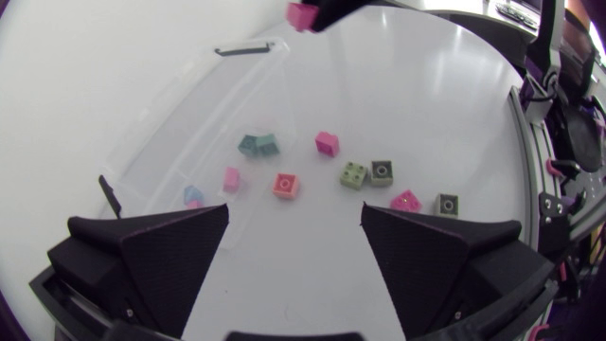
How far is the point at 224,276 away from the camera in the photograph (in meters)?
0.266

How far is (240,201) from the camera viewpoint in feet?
1.071

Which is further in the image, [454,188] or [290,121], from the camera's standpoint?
[290,121]

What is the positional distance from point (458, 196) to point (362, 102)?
0.248 meters

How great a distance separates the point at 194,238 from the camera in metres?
0.068

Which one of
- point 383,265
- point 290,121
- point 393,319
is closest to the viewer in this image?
point 383,265

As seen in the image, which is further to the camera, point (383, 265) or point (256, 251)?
point (256, 251)

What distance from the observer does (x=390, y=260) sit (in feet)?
0.241

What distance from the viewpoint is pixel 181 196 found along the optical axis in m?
0.166

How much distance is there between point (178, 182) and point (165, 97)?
20.6cm

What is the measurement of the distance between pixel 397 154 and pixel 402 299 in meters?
0.283

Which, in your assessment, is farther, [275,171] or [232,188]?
[275,171]

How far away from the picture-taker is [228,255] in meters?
0.285

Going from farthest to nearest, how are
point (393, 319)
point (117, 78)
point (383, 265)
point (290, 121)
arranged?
point (117, 78), point (290, 121), point (393, 319), point (383, 265)

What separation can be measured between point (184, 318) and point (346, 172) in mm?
268

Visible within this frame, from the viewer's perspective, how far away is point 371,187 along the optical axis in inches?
11.56

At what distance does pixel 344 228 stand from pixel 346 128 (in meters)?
0.178

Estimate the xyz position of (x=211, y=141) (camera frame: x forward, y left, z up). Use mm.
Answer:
(185, 75, 12)

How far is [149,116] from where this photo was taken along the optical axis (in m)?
0.274

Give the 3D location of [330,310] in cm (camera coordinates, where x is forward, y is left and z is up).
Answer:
(20.9, -4.5, -19.0)

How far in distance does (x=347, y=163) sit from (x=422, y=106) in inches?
8.15

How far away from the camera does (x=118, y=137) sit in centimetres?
44.9

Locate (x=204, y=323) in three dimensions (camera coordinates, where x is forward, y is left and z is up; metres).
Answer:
(0.223, 0.131, -0.249)
